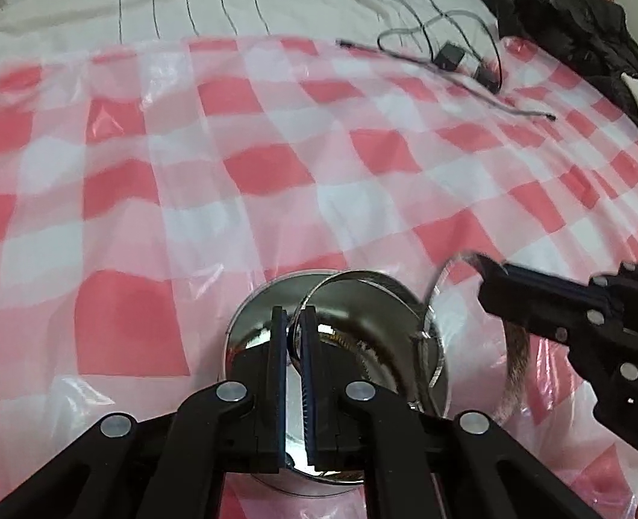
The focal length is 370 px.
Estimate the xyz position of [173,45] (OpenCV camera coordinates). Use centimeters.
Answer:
(-15.4, -22.8, 32.8)

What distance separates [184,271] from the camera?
0.197 metres

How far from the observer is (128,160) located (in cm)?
24.5

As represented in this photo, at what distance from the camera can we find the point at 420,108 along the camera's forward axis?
0.380 m

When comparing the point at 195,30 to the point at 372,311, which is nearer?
the point at 372,311

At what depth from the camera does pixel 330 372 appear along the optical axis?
91 millimetres

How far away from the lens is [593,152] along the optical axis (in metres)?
0.435

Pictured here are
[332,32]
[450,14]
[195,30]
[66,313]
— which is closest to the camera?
[66,313]

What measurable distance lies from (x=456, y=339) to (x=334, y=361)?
0.144 metres

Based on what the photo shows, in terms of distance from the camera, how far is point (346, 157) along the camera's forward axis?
0.293 meters

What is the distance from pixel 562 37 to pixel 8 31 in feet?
3.346

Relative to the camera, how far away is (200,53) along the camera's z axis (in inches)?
13.19

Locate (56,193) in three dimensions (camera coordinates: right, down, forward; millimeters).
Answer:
(-183, -43, 211)

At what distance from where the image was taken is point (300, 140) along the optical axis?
11.69 inches

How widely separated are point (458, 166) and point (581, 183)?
0.543 ft

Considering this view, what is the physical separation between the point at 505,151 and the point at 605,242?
141mm

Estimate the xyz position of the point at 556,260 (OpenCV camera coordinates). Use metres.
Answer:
(0.192, 0.005, 0.255)

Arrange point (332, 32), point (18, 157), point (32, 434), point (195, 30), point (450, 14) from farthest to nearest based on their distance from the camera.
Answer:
point (450, 14) → point (332, 32) → point (195, 30) → point (18, 157) → point (32, 434)

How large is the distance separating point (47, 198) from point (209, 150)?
0.428 feet

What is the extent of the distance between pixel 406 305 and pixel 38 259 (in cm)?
20.5

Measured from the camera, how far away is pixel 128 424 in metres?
0.066

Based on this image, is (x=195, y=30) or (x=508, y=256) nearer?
(x=508, y=256)

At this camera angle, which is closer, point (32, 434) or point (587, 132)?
point (32, 434)
